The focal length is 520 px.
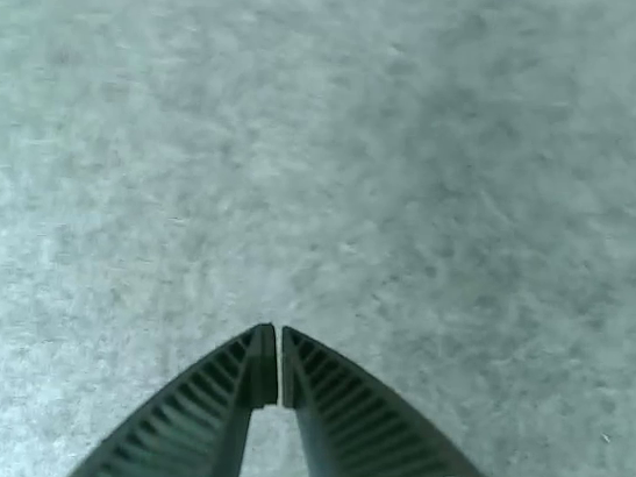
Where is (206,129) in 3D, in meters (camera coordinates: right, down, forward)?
(-0.060, -0.058, 0.282)

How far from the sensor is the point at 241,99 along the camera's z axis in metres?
0.283

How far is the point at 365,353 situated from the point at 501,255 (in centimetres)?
8.9

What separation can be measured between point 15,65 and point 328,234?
7.57 inches

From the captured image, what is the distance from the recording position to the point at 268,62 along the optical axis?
0.931 ft

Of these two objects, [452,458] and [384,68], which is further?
[384,68]

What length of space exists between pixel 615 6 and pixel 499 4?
0.062m

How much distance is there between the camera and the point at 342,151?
0.282 meters

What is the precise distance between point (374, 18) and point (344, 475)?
0.840 ft

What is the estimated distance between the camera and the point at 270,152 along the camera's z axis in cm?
28.2

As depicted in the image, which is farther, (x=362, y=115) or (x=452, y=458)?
(x=362, y=115)

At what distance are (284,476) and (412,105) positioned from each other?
209 mm

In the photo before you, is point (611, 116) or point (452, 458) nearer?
point (452, 458)

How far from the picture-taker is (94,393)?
0.911 ft

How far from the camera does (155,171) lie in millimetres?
281

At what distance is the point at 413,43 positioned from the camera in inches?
11.21

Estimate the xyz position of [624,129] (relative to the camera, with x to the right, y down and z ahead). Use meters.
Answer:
(0.162, -0.057, 0.283)

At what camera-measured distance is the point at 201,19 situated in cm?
28.4

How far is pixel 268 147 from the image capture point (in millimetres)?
282

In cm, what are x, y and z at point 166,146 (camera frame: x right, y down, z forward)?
(-8.1, -5.0, 28.1)

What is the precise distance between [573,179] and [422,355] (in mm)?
122
